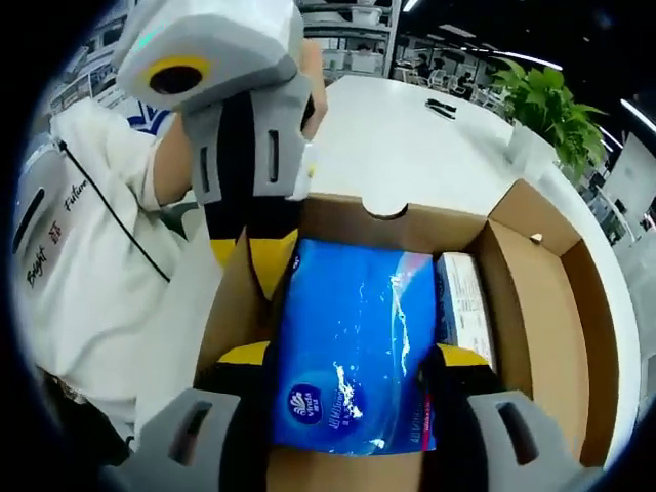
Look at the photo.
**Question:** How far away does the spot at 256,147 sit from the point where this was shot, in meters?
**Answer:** approximately 0.092 m

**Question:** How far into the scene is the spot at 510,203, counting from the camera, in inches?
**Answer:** approximately 4.7 in

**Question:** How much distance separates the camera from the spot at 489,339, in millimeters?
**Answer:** approximately 102 mm

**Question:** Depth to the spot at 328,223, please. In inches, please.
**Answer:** approximately 5.5 in

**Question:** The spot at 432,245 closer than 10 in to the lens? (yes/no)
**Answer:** yes

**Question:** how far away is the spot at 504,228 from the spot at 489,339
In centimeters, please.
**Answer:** approximately 8.4 cm

